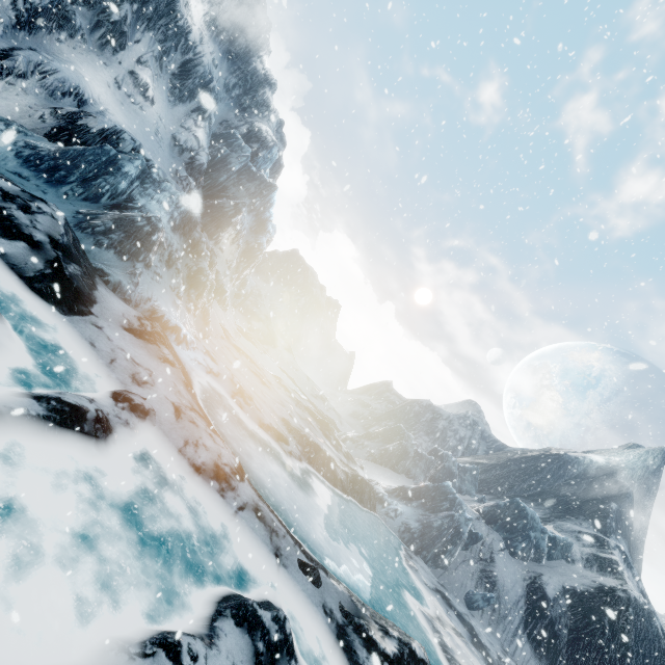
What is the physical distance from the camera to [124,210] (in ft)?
49.5

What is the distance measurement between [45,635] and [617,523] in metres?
54.8

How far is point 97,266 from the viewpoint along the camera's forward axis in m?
12.2

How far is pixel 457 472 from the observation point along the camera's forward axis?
4512 cm

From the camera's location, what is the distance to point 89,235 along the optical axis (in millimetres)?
13453

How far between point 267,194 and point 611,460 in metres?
61.8

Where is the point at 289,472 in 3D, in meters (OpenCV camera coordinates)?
(-1.97, 6.38, 15.17)

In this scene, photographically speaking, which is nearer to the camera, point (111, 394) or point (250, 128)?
point (111, 394)

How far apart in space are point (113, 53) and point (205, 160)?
29.4ft

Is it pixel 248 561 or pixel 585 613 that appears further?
pixel 585 613

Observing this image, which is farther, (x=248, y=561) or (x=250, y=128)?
(x=250, y=128)

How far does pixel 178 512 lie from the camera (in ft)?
22.0

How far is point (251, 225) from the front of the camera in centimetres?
3659

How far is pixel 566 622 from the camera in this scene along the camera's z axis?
25.2 meters

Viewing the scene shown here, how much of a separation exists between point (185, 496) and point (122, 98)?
27085 mm

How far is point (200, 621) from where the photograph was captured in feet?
16.4

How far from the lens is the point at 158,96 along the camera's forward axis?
26.1 metres

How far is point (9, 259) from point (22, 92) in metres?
12.1

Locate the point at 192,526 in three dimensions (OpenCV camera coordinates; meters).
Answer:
(-2.84, 3.93, 6.75)

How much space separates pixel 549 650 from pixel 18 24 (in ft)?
157

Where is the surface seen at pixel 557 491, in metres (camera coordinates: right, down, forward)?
(30.38, 21.54, 44.91)

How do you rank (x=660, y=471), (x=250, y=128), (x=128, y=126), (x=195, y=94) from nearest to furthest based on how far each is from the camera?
(x=128, y=126), (x=195, y=94), (x=250, y=128), (x=660, y=471)

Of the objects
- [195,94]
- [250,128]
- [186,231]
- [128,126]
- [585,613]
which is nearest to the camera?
[186,231]
